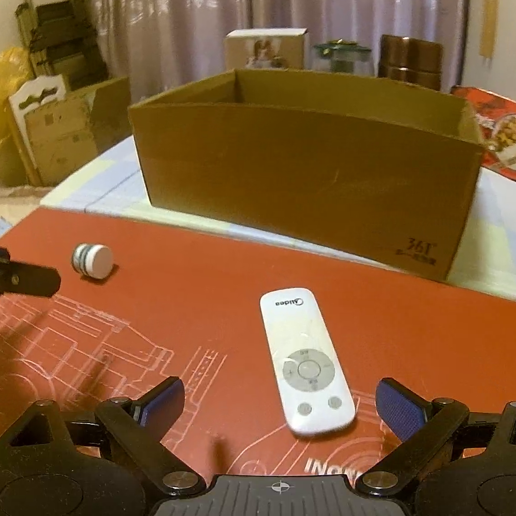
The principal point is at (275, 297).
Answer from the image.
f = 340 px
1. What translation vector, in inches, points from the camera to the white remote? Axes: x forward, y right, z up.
[7.5, 0.9, -2.3]
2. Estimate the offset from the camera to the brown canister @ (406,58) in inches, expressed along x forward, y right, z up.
[16.0, 7.8, 14.9]
